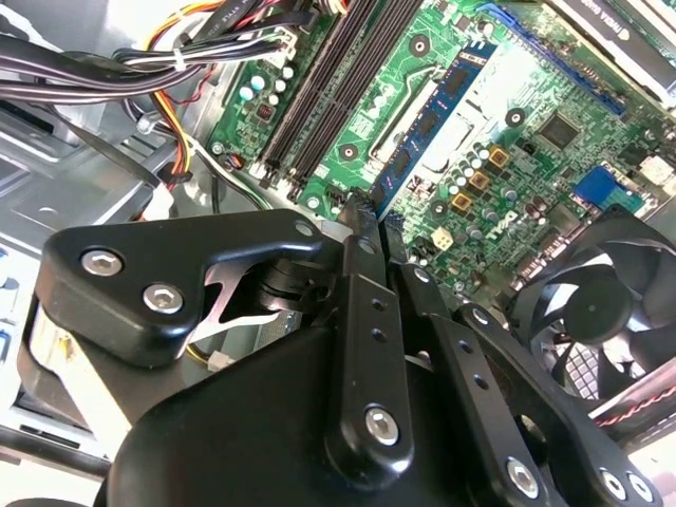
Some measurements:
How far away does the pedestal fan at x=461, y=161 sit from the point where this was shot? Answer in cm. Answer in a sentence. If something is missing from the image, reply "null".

null

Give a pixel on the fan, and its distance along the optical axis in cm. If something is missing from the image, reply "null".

x=602, y=306, 20.9 cm

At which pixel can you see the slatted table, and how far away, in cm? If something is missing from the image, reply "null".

null

